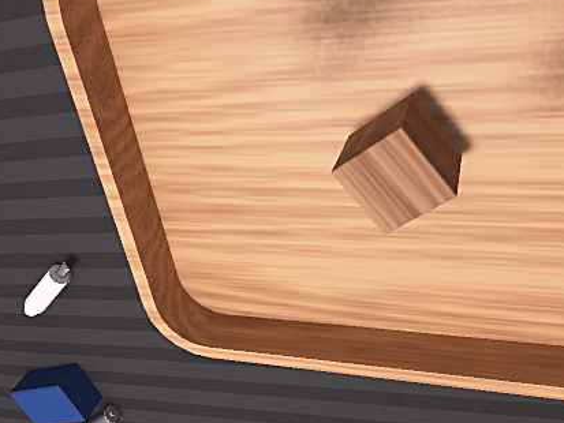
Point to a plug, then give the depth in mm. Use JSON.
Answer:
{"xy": [48, 288], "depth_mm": 306}

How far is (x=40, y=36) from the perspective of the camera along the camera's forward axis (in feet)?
0.785

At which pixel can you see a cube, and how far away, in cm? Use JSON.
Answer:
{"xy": [399, 165], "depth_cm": 18.6}

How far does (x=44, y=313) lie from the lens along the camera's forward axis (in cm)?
33.7

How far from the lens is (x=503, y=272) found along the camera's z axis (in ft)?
0.750

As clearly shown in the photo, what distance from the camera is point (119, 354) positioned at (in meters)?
0.336

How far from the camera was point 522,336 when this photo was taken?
242mm

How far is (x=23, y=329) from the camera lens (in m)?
0.351

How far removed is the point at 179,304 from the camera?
282mm

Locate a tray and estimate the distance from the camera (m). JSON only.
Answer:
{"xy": [507, 62], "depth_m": 0.186}

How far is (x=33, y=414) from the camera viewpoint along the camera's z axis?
360mm
